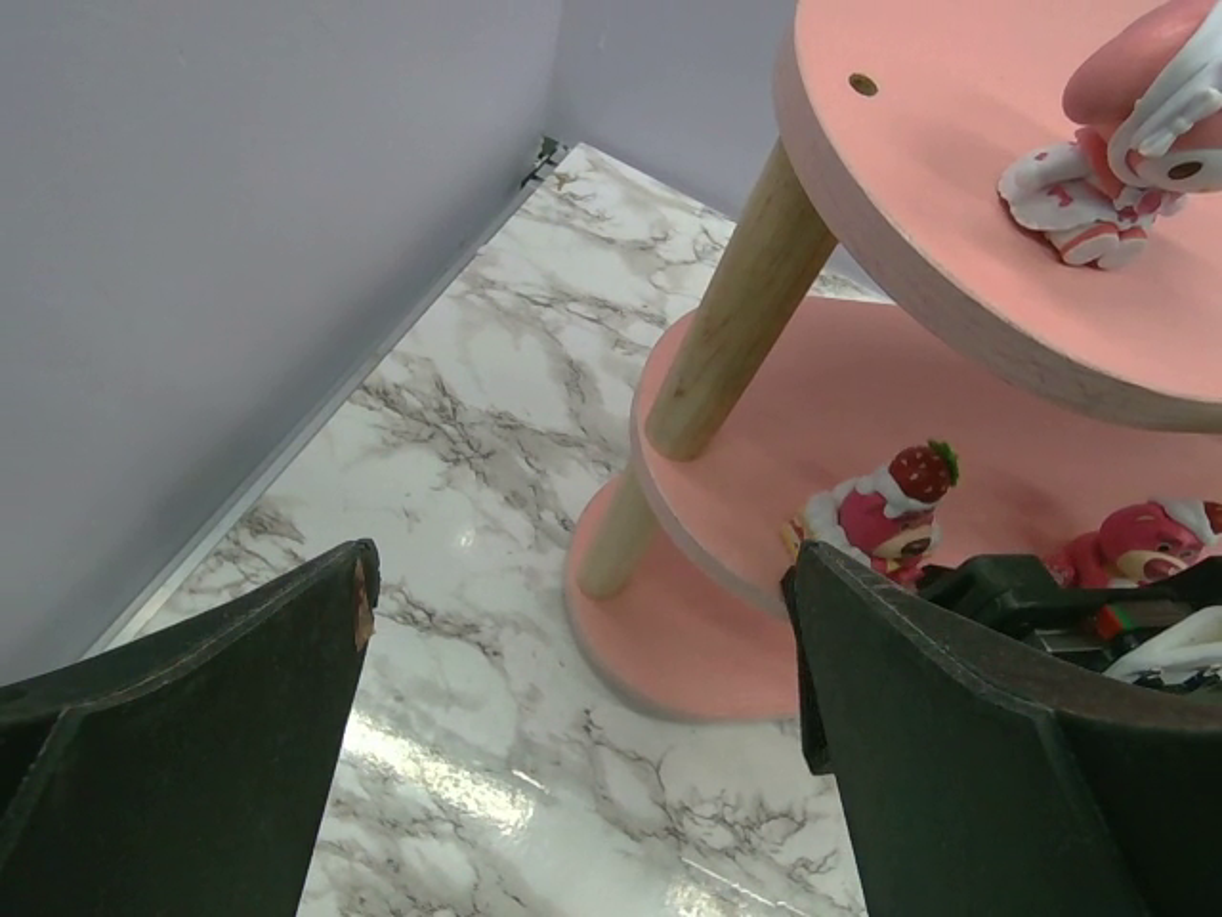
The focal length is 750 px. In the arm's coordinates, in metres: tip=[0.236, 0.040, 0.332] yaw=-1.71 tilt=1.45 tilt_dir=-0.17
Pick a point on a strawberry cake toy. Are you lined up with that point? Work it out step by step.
Strawberry cake toy: pixel (1142, 100)
Where the gripper would land if lowered vertically: (467, 804)
Error right in the image ≈ 0.090 m
Error up in the image ≈ 0.069 m
Image right, in the arm's axes = (cos(yaw), sin(yaw)) = (cos(-1.71), sin(-1.71)) = (-0.139, -0.990)
Image up, in the arm's axes = (-sin(yaw), cos(yaw)) = (0.990, -0.139)
Move = error right × image right + error up × image up = 0.090 × (-0.139, -0.990) + 0.069 × (0.990, -0.139) = (0.056, -0.099) m
New position = tip + move = (0.236, 0.040) + (0.056, -0.099) = (0.292, -0.059) m
Length of the move = √(0.056² + (-0.099)²) = 0.114 m
Lined up (within 0.02 m)? 0.114 ≥ 0.02, so no
